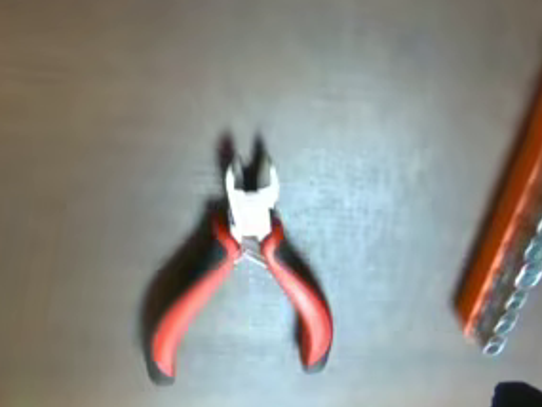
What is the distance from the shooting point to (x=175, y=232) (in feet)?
0.730

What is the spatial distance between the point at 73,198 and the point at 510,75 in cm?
15.1

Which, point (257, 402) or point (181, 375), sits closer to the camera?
point (181, 375)

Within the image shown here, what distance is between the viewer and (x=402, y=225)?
242 millimetres

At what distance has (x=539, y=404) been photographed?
8.9 cm

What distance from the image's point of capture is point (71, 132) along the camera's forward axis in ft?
0.623

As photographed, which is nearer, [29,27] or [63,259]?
[29,27]

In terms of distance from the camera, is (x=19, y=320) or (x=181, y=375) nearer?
(x=19, y=320)

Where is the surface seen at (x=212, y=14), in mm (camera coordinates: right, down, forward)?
(-17, -55, 178)

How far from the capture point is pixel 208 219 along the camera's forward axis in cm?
22.2

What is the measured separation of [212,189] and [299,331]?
8.5 cm

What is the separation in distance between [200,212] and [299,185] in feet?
0.118

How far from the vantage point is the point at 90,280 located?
22.7 cm

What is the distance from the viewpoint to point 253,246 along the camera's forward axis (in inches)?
8.75

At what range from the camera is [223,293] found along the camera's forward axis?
0.805 ft

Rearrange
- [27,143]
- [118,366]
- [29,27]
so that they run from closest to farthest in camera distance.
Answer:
1. [29,27]
2. [27,143]
3. [118,366]

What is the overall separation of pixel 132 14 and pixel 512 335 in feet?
0.730

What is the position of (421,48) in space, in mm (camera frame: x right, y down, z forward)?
(46, -48, 199)

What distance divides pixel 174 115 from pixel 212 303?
0.283 ft

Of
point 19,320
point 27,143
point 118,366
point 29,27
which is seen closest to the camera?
point 29,27

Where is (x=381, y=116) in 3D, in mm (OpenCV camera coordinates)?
(36, -29, 211)

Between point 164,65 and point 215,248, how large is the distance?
0.070 metres

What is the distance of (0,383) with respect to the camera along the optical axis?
0.251m
